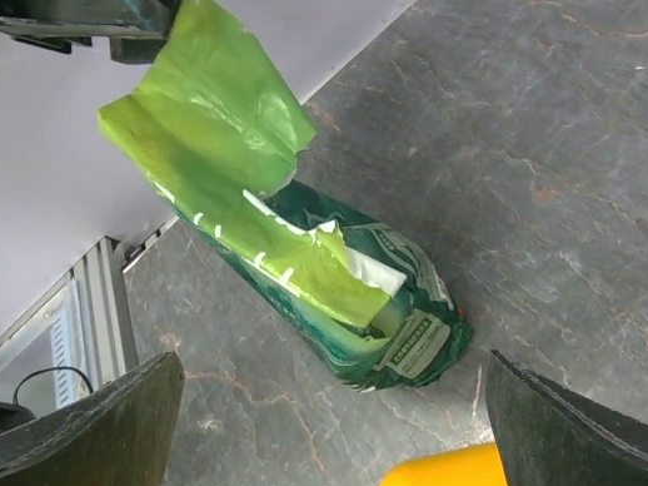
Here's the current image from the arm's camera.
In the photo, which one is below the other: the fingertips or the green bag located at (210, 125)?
The fingertips.

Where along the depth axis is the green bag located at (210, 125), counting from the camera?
321 millimeters.

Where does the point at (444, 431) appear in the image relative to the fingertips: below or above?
Below.

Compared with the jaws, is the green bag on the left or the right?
Left.

